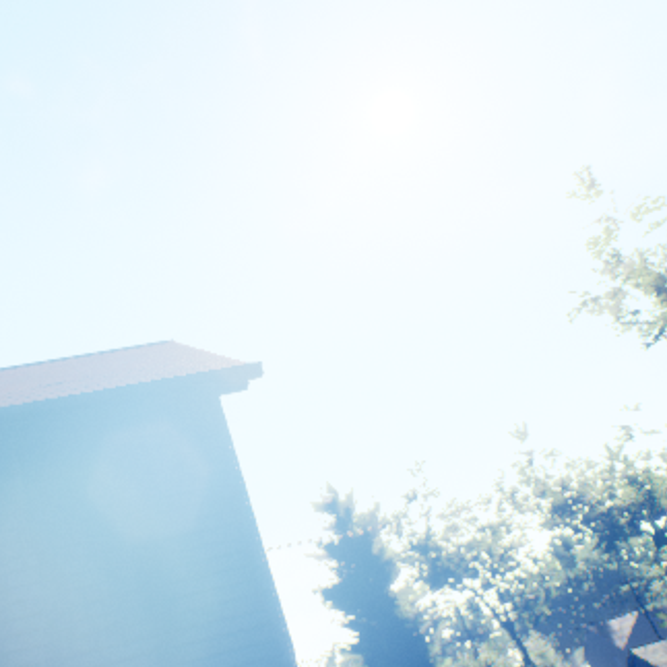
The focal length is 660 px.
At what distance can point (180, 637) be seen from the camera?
255 inches

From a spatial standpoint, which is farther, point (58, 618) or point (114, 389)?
point (114, 389)

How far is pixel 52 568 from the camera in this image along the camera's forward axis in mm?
6550

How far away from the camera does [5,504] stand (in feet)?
22.4

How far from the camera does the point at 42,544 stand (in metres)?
6.68

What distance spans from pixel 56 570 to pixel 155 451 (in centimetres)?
181

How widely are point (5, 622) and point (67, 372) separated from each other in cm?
531

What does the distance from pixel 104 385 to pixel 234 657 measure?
379 centimetres

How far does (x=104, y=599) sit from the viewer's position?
6.50 metres

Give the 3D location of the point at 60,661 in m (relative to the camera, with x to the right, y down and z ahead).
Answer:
(-2.77, 3.36, 6.03)

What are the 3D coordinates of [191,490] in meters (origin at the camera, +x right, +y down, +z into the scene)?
(-1.71, 1.88, 7.48)

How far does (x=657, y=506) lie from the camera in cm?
3748

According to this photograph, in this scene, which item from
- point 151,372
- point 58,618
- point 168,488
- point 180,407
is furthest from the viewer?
point 151,372

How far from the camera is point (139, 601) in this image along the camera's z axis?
21.6 feet

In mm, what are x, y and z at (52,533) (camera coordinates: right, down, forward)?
(-3158, 2266, 6778)

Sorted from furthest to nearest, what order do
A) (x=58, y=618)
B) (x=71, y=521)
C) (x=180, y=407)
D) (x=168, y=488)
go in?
1. (x=180, y=407)
2. (x=168, y=488)
3. (x=71, y=521)
4. (x=58, y=618)

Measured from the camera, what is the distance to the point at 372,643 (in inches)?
1112

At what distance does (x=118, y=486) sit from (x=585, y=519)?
36.5 metres

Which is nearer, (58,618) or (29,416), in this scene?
(58,618)

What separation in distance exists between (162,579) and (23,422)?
99.6 inches

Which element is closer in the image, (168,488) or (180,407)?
(168,488)

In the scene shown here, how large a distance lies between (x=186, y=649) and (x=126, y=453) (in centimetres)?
239

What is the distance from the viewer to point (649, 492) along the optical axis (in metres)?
37.2
